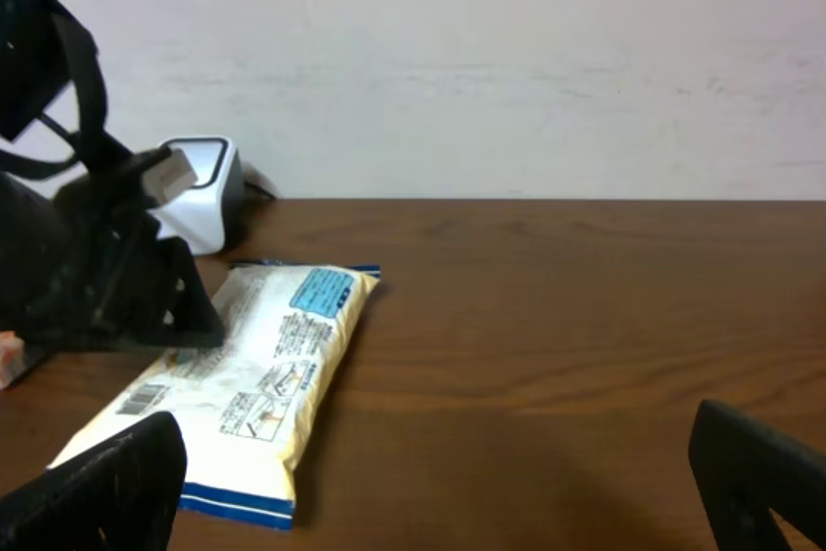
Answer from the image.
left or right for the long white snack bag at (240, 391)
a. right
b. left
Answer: b
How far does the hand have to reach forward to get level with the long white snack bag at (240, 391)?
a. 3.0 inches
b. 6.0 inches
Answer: b
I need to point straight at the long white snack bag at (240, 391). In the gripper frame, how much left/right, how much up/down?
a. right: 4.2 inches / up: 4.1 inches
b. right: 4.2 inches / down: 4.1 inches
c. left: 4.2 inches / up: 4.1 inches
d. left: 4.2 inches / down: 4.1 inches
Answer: d
